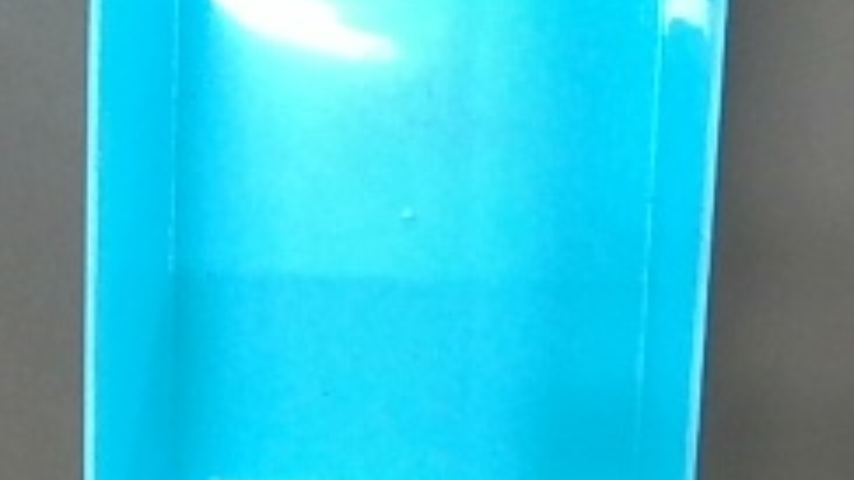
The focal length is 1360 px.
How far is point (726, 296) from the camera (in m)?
0.636
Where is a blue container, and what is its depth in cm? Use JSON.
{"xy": [404, 232], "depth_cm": 62.8}
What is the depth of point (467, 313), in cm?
63.4
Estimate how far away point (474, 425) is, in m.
0.641
